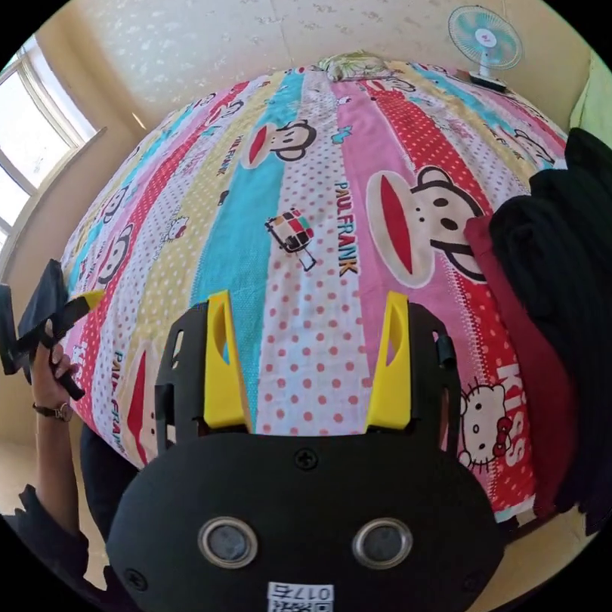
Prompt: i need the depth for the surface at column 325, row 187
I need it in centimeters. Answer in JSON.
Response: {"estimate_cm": 26.6}

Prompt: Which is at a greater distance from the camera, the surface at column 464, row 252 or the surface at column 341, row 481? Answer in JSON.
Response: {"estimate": "surface at column 464, row 252"}

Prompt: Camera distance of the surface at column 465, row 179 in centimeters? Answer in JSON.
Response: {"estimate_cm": 21.5}

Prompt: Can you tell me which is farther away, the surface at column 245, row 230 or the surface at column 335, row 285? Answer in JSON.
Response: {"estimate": "surface at column 245, row 230"}

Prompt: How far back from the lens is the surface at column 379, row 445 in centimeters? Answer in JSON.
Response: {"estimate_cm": 4.8}

